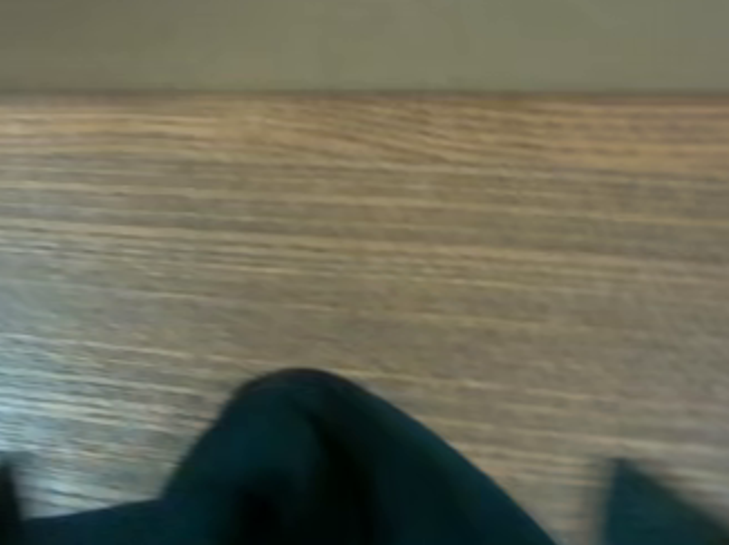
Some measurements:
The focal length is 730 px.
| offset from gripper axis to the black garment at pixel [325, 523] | 0.1 centimetres left; 5.0 centimetres down |
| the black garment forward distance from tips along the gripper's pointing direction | 4.0 centimetres |
